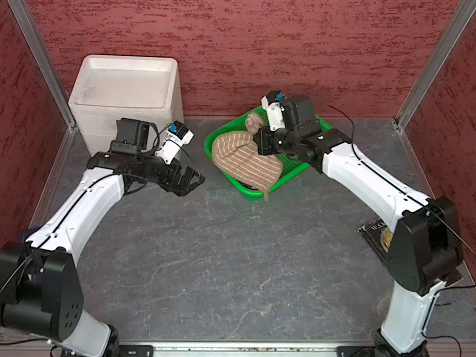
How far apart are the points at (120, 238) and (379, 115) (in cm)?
98.0
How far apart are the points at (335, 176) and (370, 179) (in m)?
0.076
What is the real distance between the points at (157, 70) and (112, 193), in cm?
53.4
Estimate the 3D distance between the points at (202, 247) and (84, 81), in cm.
57.3
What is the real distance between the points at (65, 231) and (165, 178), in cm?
30.4
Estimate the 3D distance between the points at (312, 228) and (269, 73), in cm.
50.3
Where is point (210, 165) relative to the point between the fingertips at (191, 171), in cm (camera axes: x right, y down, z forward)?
4.6, -1.3, 5.8
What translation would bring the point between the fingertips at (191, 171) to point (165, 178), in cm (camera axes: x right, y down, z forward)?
-4.8, 0.9, -8.9
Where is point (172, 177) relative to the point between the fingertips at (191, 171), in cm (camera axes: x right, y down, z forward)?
-3.2, 0.6, -10.3
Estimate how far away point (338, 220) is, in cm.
98.9
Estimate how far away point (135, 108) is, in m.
0.910
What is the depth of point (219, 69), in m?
1.108
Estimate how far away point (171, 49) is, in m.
1.050
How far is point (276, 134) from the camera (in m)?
0.783
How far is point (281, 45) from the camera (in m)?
1.039
